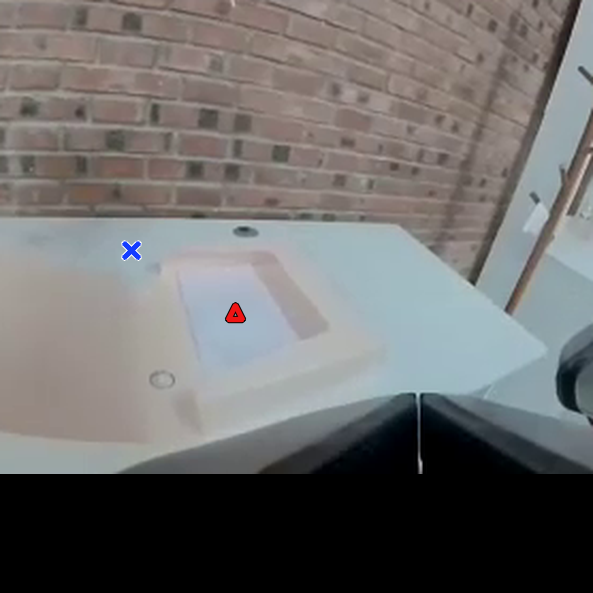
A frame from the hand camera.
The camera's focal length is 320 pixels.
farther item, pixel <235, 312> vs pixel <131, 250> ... Pixel <131, 250>.
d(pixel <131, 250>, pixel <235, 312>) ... 271 mm.
